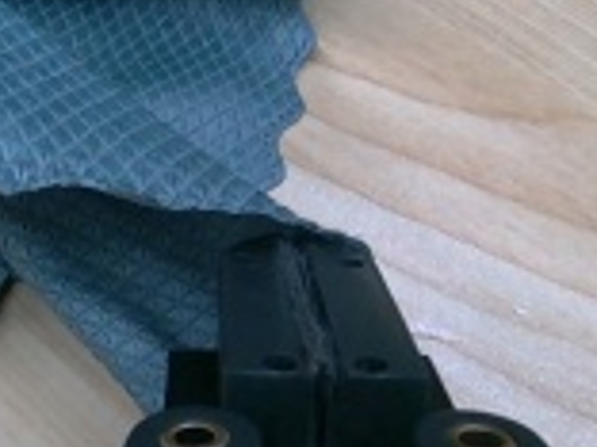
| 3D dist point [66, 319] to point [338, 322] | 4 cm |
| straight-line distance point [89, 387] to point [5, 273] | 2 cm |
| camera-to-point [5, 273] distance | 10 cm |
